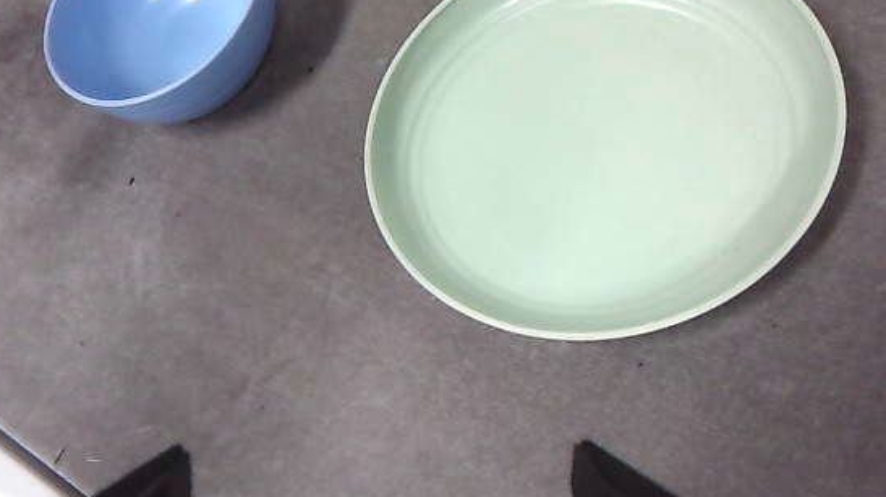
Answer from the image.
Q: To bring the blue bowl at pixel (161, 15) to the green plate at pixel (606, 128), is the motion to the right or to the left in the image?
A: Right.
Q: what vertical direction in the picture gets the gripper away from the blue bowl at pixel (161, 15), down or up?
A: Down.
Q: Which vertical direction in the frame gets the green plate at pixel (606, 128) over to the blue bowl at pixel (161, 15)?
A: Up.
